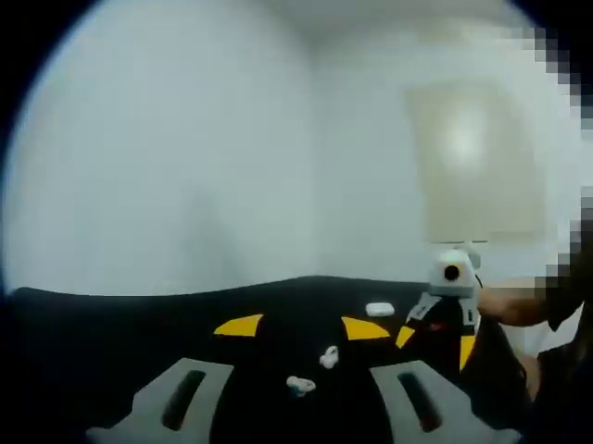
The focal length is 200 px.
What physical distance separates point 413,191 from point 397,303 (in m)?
0.46

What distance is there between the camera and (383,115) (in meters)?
0.72

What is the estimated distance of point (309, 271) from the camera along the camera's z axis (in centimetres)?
88.1

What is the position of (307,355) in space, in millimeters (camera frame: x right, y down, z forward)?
(6, 163, 211)

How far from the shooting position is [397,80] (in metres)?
0.66

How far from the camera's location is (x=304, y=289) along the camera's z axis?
1.935 ft

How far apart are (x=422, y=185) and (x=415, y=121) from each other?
28.6 centimetres

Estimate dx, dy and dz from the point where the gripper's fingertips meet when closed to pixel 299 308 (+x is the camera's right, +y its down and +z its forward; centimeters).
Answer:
(-0.3, 12.9, 28.4)

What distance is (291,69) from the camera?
0.79 meters

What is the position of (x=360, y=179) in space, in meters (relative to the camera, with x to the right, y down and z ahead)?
(0.250, -0.203, 0.797)

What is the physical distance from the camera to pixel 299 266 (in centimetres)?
82.9

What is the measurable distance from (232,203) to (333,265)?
518mm

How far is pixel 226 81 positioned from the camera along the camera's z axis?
532 mm

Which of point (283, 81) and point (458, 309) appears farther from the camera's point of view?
point (283, 81)

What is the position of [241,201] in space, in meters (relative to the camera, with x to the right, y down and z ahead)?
(-0.199, -0.086, 0.616)

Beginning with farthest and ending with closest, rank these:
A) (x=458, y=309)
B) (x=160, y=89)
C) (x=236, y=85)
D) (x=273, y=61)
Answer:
(x=273, y=61)
(x=236, y=85)
(x=160, y=89)
(x=458, y=309)

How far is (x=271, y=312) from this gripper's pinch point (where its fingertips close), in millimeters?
293

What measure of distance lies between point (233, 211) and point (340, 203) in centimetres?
46.6

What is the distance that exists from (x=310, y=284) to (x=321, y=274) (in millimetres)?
236

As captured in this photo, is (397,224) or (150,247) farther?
(397,224)

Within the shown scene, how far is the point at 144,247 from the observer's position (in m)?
0.38

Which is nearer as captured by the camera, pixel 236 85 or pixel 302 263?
pixel 236 85

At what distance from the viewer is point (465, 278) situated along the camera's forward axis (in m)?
0.19

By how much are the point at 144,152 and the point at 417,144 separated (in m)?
0.94

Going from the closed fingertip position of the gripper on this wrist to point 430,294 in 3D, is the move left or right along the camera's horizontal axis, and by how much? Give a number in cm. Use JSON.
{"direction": "right", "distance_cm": 19.4}

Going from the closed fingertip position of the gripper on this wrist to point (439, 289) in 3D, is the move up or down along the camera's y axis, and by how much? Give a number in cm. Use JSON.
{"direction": "down", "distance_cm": 4.0}

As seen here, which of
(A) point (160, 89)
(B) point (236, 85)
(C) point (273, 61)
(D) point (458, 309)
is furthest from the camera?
(C) point (273, 61)
